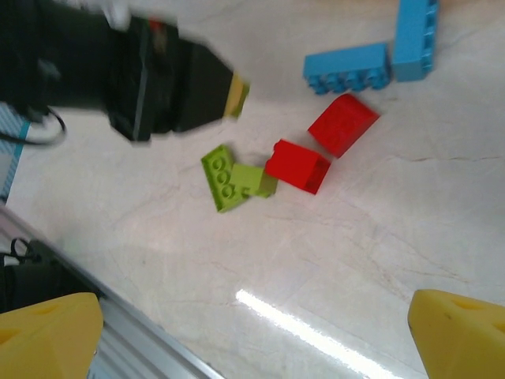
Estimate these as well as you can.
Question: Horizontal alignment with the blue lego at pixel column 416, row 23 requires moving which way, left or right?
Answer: right

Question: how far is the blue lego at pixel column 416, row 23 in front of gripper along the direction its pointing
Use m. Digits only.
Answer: 0.179

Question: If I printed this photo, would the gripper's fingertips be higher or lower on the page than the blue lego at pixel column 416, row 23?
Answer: lower

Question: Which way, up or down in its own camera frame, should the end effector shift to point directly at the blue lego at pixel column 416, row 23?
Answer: up

